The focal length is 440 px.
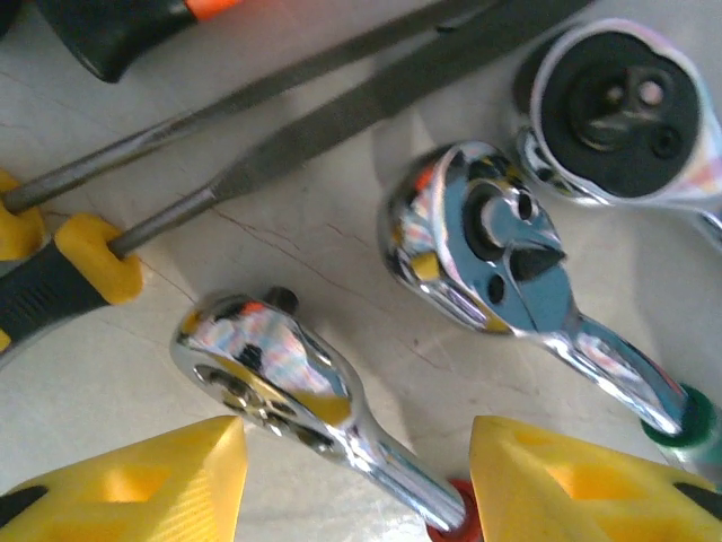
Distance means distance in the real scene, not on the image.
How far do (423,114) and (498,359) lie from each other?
0.060m

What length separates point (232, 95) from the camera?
7.4 cm

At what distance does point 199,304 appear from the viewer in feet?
0.298

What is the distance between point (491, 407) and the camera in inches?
4.45

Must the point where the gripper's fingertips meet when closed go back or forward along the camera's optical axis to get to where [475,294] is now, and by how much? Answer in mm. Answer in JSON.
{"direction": "back", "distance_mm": 22}

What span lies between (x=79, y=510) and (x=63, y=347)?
4.4 centimetres

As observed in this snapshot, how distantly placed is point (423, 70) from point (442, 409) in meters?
0.078

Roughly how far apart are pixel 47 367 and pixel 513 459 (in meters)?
0.093

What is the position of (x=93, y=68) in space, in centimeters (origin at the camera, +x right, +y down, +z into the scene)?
(-3.7, -2.9, 6.2)

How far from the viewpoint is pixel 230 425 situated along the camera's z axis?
3.31 inches

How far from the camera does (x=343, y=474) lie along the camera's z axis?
0.117 meters

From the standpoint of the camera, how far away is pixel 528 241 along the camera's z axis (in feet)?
0.251

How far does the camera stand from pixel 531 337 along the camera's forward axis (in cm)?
8.1

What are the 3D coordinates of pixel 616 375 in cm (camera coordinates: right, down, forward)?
(5.7, 2.2, 9.5)

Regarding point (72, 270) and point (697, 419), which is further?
point (697, 419)

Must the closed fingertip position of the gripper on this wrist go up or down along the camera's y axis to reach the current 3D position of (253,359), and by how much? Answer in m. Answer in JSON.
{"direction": "up", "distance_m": 0.021}

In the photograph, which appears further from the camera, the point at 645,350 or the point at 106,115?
the point at 645,350

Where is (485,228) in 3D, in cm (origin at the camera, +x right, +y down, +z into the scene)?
(2.1, -0.7, 7.1)

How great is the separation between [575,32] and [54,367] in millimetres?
116

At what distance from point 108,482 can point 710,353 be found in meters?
0.140

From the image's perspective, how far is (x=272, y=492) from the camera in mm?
116

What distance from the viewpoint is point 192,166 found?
7.9cm

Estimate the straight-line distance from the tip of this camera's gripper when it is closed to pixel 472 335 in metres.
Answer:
0.035

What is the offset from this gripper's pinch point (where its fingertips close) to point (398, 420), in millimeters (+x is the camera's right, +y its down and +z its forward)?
(10, 2, 18)
